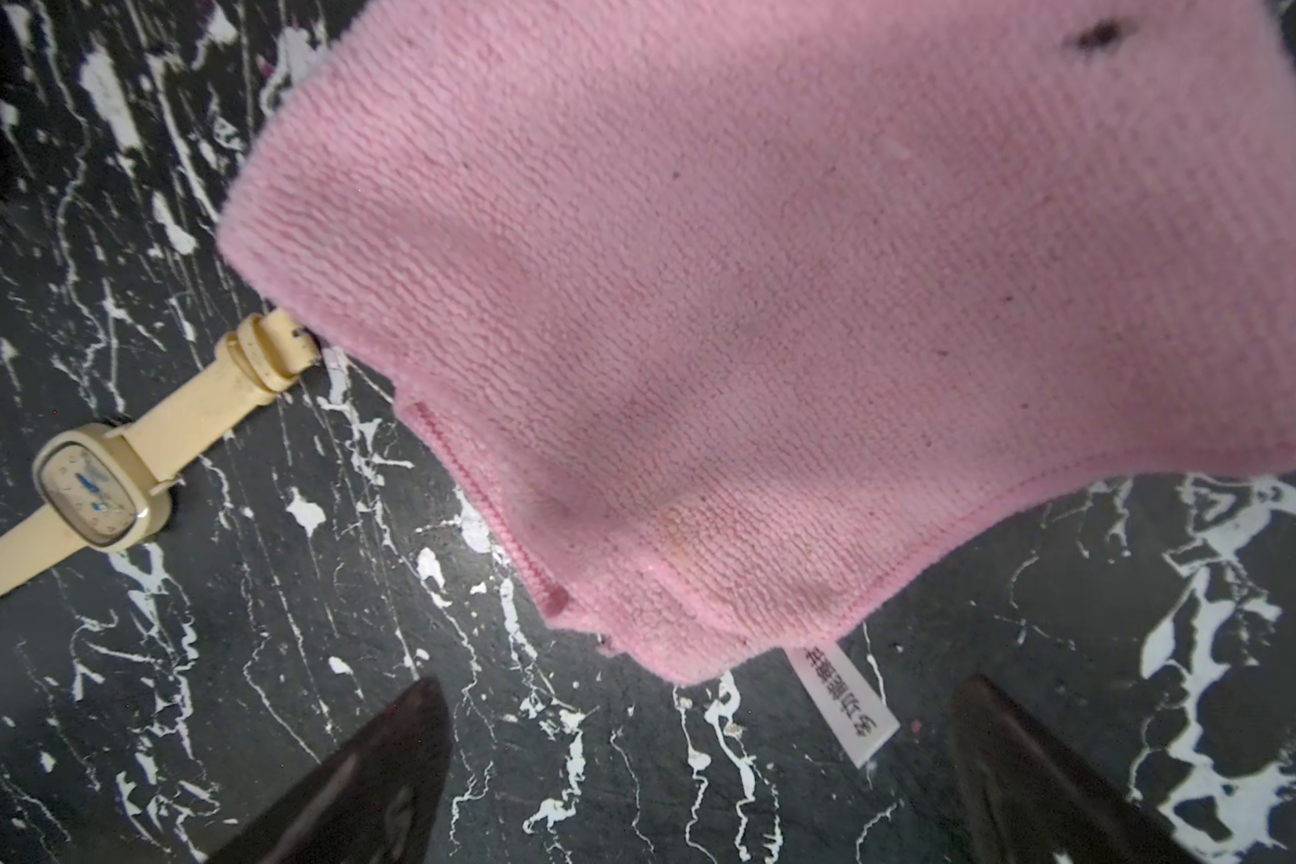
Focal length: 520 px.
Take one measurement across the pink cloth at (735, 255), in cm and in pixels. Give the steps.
Actual span ≈ 14.3 cm
Edge pixels: (382, 374), (1293, 68)
Span in the image = √((1293 - 382)² + (374 - 68)²) = 961 px
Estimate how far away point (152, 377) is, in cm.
14.5
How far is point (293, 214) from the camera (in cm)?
8.6
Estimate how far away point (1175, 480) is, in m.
0.117
